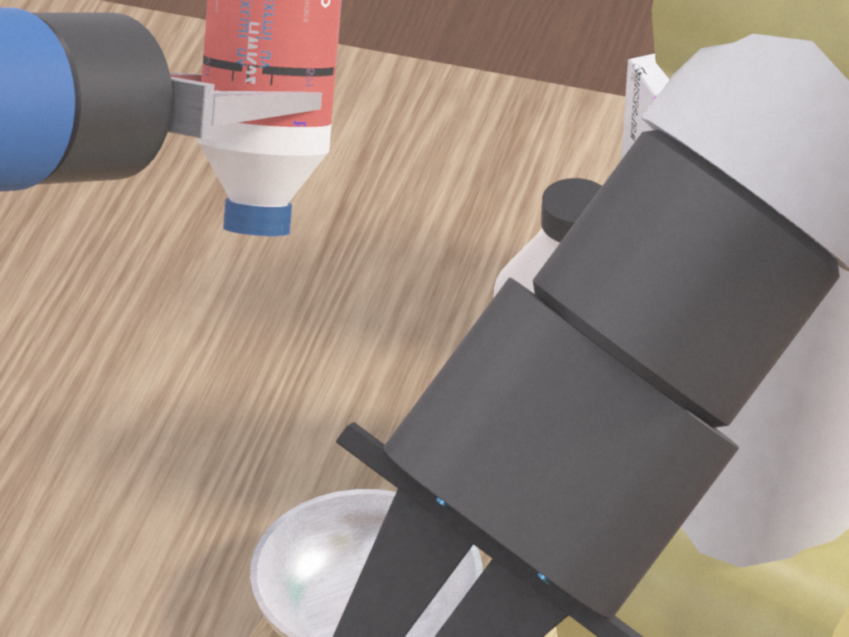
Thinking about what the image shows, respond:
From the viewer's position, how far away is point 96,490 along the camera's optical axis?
1.480 m

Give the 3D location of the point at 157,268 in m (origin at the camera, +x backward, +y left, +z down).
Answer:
(-1.599, 0.134, -0.025)

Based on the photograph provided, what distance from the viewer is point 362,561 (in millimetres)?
1440

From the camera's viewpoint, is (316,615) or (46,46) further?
(316,615)

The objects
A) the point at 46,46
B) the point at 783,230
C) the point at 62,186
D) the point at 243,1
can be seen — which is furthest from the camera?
the point at 62,186

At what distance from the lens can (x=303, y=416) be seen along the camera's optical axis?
1519 mm

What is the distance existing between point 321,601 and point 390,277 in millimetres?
229

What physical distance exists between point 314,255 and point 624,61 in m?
1.682

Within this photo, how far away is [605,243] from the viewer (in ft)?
2.803

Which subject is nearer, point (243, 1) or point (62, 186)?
point (243, 1)

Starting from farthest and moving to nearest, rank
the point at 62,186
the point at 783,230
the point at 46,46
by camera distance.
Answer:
the point at 62,186
the point at 46,46
the point at 783,230

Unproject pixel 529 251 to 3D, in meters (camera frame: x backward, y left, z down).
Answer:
(-1.385, -0.046, -0.029)

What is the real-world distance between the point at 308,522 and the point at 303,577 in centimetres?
2.5

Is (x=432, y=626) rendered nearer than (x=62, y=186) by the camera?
Yes

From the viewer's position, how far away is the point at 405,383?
60.54 inches

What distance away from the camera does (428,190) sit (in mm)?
1648

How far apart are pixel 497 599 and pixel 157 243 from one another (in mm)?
761

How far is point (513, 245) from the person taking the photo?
1616 mm

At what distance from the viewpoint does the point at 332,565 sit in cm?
143.7

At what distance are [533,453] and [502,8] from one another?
8.171 ft

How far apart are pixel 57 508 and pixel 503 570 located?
24.60 inches

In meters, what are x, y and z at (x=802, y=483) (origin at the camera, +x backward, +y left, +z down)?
(-1.107, -0.131, 0.057)

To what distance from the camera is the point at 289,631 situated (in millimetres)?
1373
